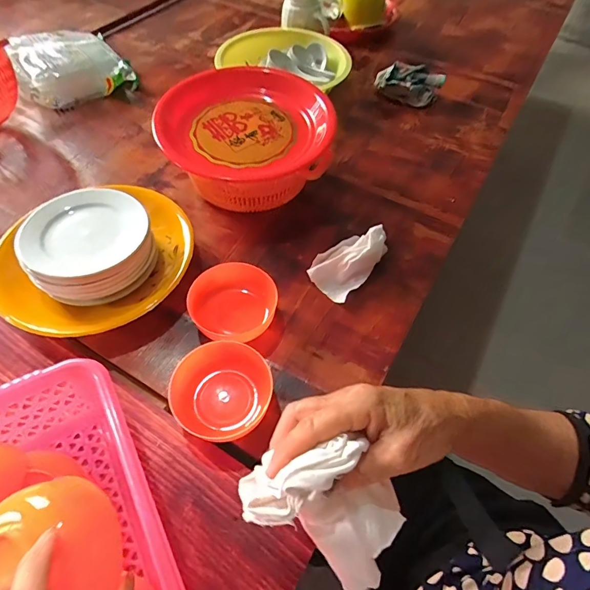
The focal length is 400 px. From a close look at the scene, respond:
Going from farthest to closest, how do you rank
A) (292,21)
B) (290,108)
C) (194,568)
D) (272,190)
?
(292,21) → (290,108) → (272,190) → (194,568)

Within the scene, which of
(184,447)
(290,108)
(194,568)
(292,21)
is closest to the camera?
(194,568)

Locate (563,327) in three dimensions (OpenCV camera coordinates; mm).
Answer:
(1178, 140, 1760)

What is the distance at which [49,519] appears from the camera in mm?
248

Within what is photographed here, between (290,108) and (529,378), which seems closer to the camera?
(290,108)

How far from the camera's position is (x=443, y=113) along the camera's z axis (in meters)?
0.76

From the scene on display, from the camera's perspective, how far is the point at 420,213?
2.012 feet

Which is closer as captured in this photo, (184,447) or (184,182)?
(184,447)

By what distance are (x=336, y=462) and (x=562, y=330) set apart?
1906 millimetres

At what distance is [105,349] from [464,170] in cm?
60.3

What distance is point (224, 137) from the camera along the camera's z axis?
0.59 meters

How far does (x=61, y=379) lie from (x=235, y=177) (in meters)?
0.33

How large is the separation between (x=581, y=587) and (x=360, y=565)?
0.12 metres

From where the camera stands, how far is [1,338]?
480 mm

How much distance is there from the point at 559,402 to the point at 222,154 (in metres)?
1.90

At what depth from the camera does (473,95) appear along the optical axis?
79.7 cm

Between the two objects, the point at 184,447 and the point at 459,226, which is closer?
the point at 184,447

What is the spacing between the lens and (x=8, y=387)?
1.229 ft

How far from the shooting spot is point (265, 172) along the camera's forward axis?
1.832ft

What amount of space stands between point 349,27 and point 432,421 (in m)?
0.95

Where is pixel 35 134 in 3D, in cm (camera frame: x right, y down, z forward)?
(-48.1, -29.6, 74.3)

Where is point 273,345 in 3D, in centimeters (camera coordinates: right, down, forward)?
(-2.6, 6.1, 48.2)

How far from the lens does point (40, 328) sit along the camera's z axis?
18.00 inches
